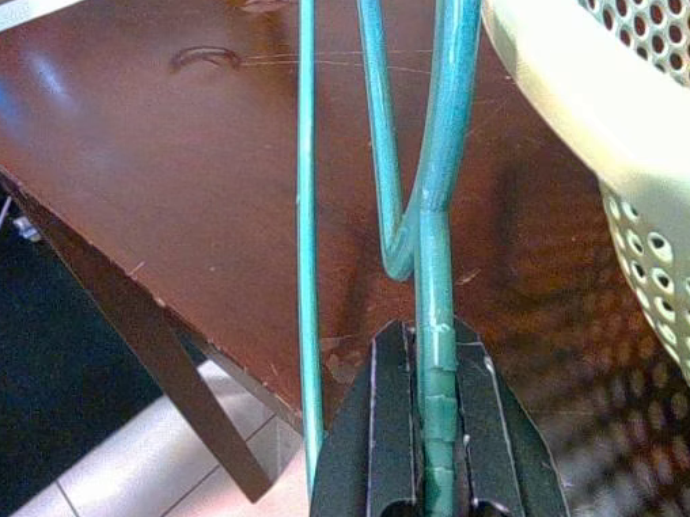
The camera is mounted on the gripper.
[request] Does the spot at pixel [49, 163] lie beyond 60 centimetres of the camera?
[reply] nope
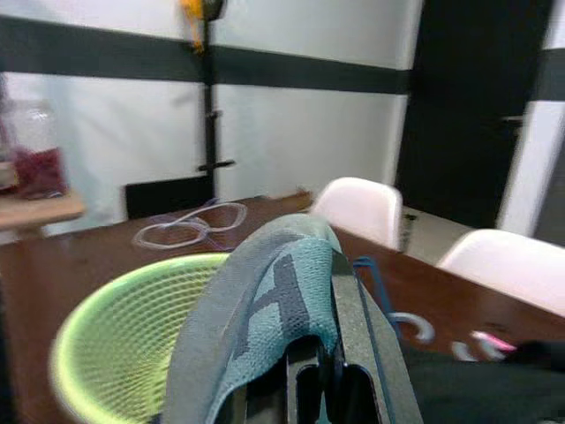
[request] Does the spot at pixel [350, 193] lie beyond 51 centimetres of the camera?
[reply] yep
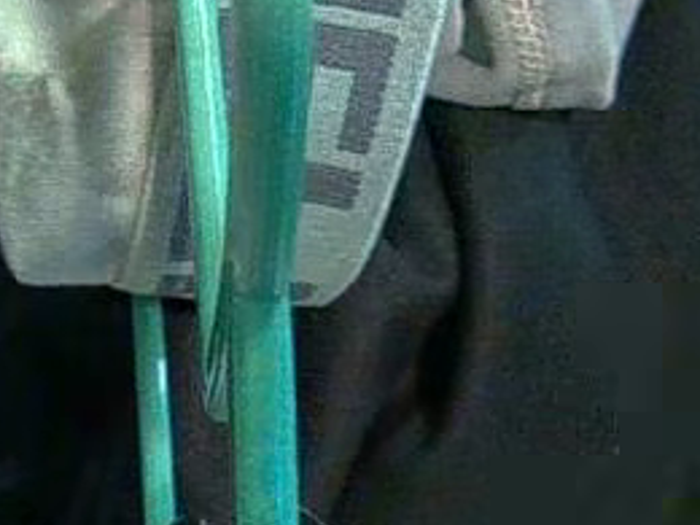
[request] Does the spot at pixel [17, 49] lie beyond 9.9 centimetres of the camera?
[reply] yep
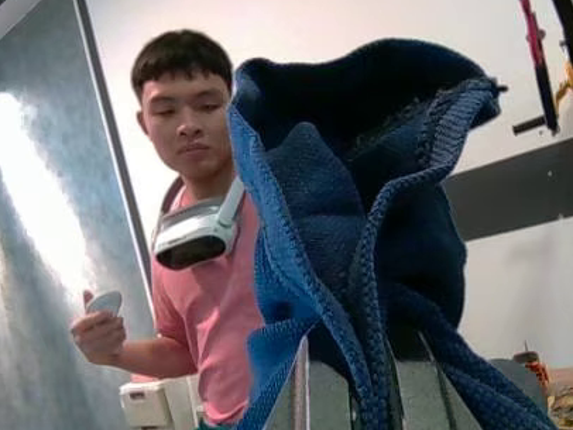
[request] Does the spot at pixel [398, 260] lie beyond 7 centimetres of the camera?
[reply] yep
